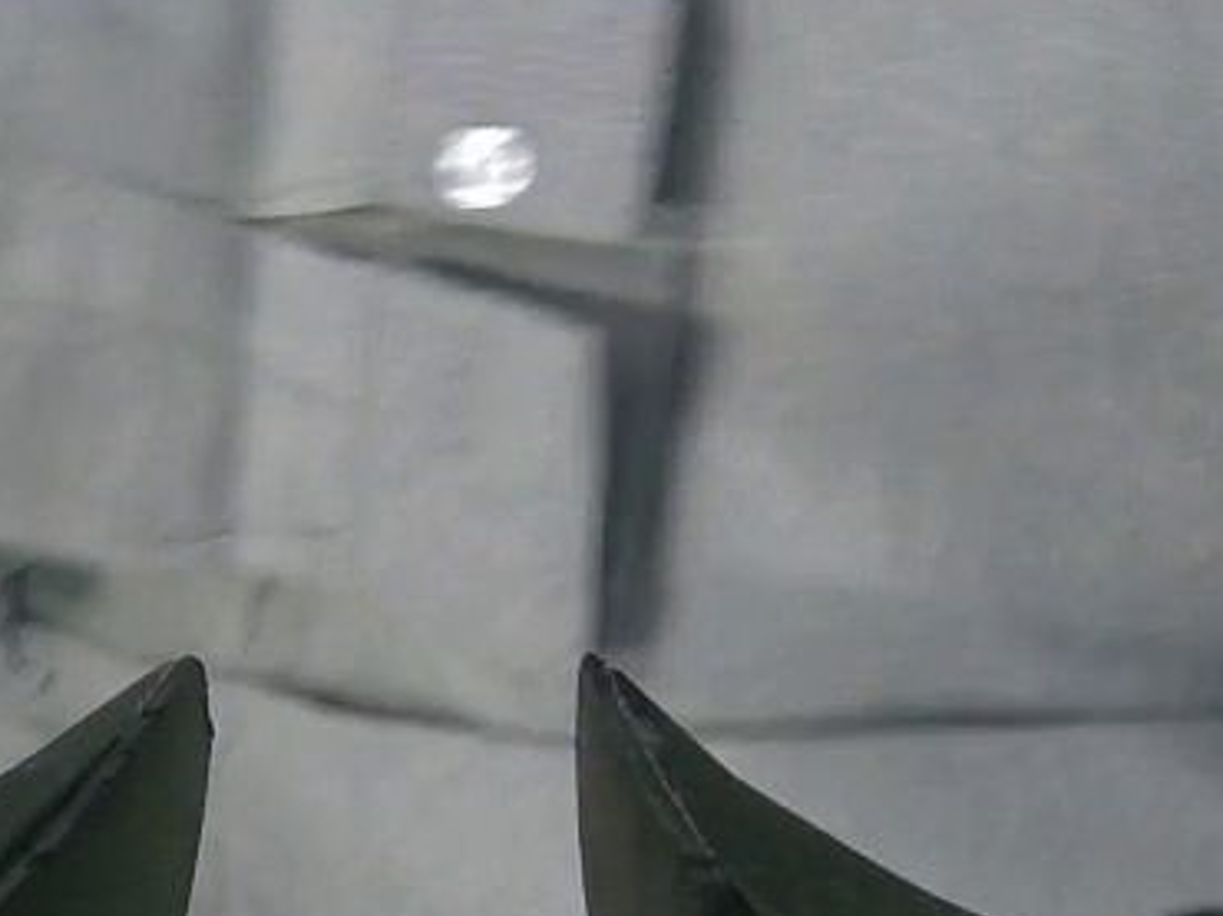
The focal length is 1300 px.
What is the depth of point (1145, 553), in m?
0.147
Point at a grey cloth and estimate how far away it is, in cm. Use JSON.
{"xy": [1042, 143], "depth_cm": 14.5}
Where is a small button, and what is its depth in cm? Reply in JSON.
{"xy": [490, 160], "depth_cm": 20.3}
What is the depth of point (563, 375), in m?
0.190
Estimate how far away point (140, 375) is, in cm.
25.2
